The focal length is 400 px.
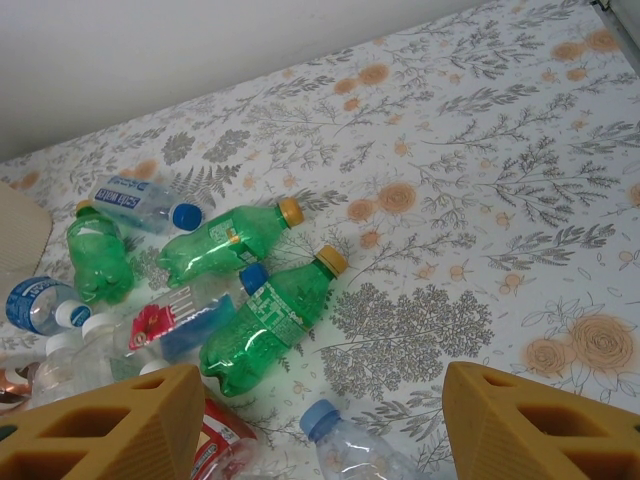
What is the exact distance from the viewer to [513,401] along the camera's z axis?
71 millimetres

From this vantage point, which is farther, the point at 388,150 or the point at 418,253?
the point at 388,150

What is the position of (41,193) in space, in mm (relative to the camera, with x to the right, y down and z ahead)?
(-468, -76, 653)

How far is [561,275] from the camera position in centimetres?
33.3

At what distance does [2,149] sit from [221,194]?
1.950ft

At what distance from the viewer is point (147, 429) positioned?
0.218 feet

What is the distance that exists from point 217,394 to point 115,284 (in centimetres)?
18.9

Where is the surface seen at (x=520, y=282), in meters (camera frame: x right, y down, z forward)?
(0.174, 0.038, 0.341)

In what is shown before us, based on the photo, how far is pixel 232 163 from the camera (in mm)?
532

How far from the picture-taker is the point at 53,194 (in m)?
0.639

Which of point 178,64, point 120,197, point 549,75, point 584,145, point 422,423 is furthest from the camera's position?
point 178,64

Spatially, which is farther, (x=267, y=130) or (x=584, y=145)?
(x=267, y=130)

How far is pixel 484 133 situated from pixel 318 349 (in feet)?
0.941

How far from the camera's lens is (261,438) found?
0.351 metres

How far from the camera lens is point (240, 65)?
0.645m

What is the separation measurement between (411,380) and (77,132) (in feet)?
2.500

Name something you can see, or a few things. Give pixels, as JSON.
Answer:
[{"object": "clear blue-capped bottle", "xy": [350, 445]}]

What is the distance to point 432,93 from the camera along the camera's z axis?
1.557 ft
